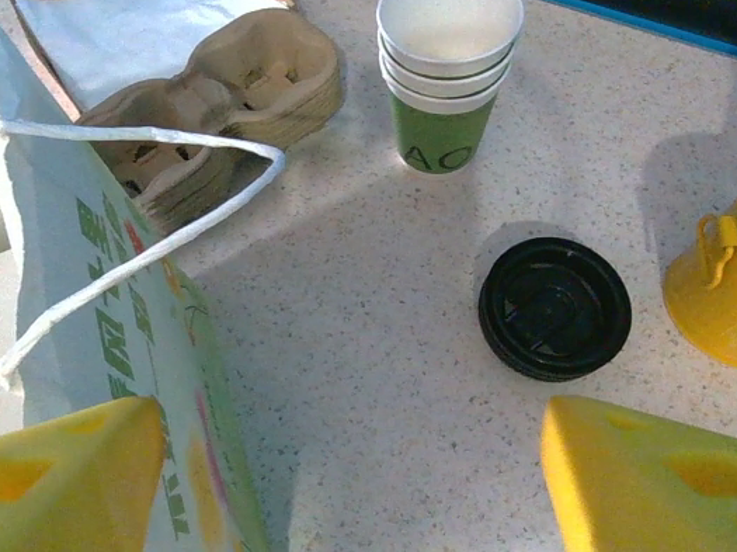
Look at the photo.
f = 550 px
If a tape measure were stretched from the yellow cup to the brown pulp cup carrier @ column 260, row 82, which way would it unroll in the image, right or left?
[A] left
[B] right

A

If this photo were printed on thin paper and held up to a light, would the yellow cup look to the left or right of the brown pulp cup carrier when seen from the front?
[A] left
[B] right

B

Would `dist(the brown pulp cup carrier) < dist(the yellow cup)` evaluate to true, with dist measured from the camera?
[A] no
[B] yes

A

